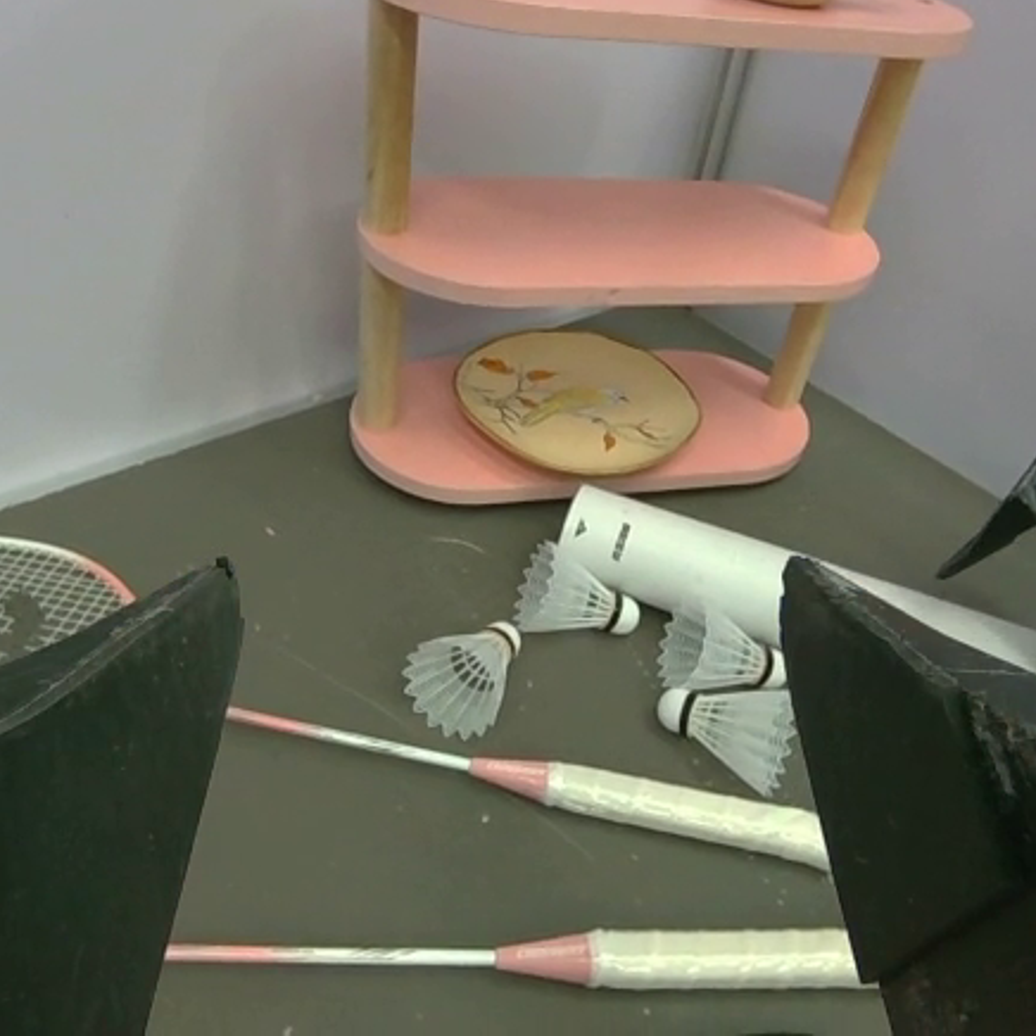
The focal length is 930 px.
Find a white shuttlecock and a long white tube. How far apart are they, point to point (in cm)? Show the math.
White shuttlecock: pixel (457, 673), depth ≈ 54.6 cm
Long white tube: pixel (654, 554), depth ≈ 61.7 cm
Difference in the image plane ≈ 14.2 cm
Depth difference = 61.7 - 54.6 = 7.1 cm
Distance = sqrt(difference in the image plane^2 + depth difference^2) = sqrt(14.2^2 + 7.1^2) = 15.9 cm
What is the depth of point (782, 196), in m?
0.77
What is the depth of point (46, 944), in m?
0.09
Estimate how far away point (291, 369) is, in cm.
80.3
